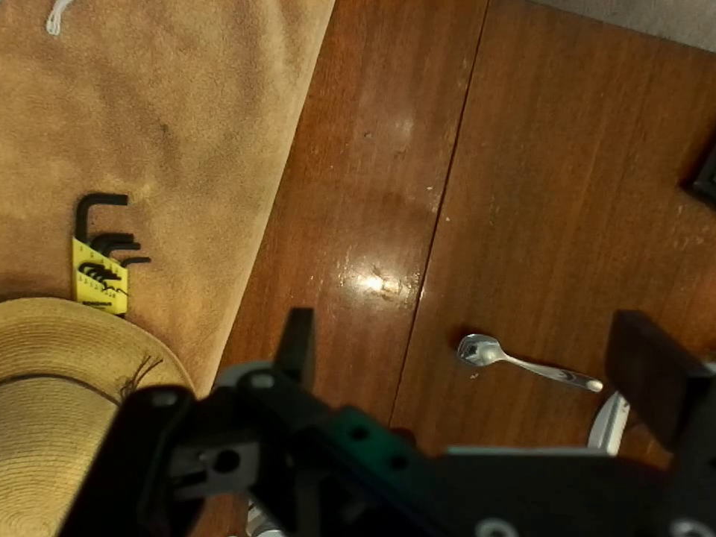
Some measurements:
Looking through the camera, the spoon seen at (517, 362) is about 0.65 m away.
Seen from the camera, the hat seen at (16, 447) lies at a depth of 0.46 m.
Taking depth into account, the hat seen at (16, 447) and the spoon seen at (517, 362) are 0.51 m apart.
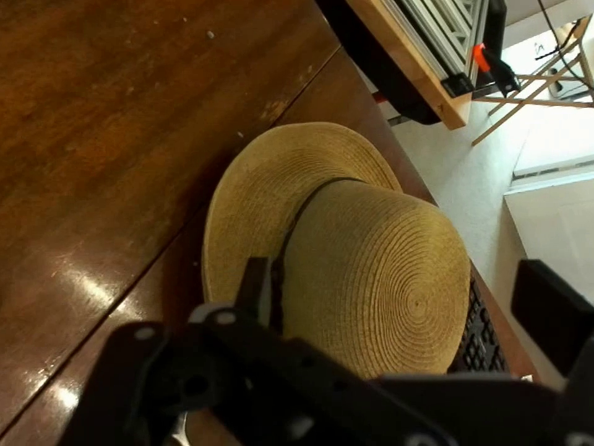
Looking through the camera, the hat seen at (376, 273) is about 0.33 m away.
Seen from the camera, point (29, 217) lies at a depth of 0.28 m.
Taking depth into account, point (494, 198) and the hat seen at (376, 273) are 2.58 m apart.
